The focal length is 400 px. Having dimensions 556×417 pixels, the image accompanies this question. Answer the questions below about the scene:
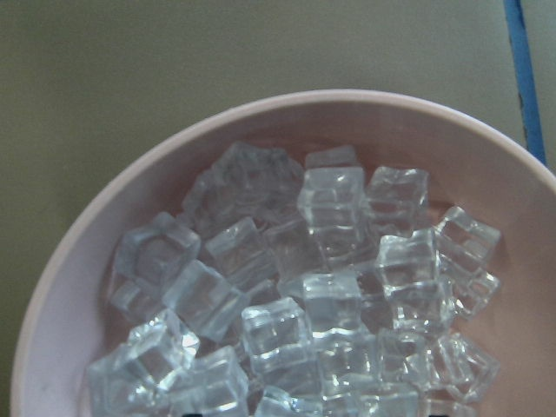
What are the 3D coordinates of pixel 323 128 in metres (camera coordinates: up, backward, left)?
(0.028, -0.143, -0.016)

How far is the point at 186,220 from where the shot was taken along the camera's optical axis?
0.536ft

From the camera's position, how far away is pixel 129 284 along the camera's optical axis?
158 mm

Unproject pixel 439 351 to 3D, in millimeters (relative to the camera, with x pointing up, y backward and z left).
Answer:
(-63, -176, -70)

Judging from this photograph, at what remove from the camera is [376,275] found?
0.543ft

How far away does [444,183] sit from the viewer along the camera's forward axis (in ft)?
0.549

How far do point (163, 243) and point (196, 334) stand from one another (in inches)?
1.52

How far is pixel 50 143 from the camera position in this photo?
0.206 m

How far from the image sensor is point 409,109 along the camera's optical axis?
4.74 inches

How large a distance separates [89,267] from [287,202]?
0.074 metres

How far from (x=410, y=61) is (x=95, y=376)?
8.28 inches

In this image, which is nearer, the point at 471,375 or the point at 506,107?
the point at 471,375

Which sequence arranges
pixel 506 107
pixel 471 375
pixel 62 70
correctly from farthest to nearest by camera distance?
pixel 506 107 → pixel 62 70 → pixel 471 375

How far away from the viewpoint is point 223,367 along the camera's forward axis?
0.154m

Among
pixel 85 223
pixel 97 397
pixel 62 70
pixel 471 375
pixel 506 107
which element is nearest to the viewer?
pixel 85 223

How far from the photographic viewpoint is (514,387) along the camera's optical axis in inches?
6.98

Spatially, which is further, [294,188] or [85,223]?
[294,188]

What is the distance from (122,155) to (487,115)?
200 millimetres

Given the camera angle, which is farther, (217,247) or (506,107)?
(506,107)

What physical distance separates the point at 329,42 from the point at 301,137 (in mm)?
88

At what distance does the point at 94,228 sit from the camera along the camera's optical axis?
0.120 metres

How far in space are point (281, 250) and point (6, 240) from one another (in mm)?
150

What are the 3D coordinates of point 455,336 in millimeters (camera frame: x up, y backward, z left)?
(-60, -187, -82)
